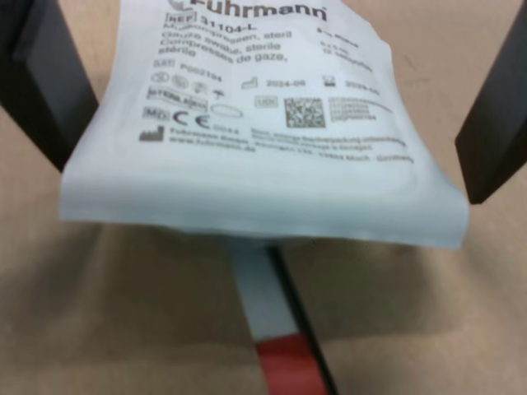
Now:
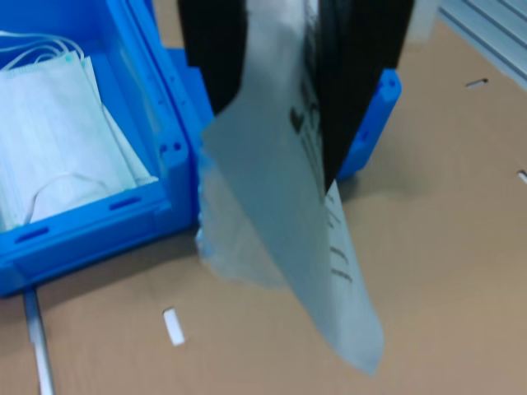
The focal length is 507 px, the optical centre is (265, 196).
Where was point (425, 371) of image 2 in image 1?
out of view
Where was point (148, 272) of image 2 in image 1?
out of view
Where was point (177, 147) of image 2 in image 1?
out of view
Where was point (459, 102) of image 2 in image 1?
out of view
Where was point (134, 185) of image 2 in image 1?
out of view
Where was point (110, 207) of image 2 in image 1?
out of view
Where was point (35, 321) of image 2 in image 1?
out of view
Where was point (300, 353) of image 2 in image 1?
out of view
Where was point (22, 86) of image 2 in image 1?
out of view
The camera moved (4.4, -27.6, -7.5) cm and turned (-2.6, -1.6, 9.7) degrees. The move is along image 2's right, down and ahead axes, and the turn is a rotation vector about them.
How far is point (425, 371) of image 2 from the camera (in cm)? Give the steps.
Same point in image 1: out of view, so can't triangulate
Depth by eye ~ 33.5 cm
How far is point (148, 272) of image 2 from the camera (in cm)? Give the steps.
Same point in image 1: out of view, so can't triangulate
Depth by eye ~ 37.8 cm
